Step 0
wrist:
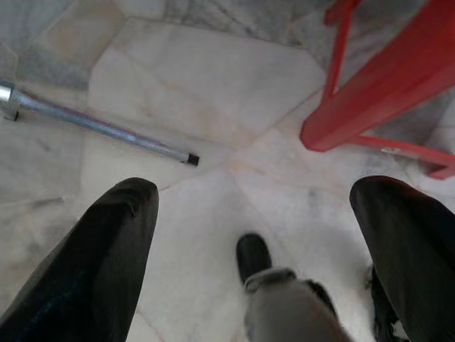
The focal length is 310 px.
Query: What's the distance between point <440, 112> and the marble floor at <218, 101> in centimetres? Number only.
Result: 48.4
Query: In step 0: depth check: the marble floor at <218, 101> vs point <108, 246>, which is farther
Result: marble floor at <218, 101>
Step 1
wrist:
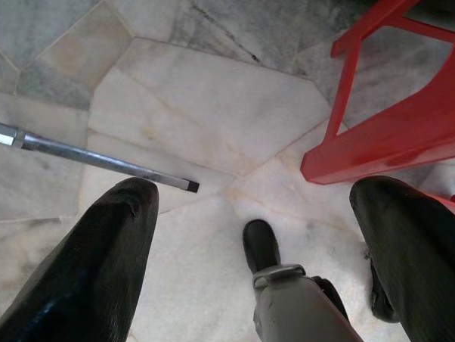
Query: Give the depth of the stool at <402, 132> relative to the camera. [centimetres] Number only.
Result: 34.3
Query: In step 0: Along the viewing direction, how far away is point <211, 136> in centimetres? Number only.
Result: 66.5
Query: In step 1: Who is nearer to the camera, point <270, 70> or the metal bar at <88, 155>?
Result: metal bar at <88, 155>
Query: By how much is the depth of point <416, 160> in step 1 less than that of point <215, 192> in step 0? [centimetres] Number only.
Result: 32.2
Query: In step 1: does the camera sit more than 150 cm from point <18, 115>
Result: no
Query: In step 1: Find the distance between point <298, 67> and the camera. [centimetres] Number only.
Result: 67.2
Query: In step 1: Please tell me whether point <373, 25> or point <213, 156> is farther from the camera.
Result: point <213, 156>
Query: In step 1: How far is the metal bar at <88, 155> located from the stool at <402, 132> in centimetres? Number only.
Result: 41.9
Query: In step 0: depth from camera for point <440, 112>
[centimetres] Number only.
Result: 65.4
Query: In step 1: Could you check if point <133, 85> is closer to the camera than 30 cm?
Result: no
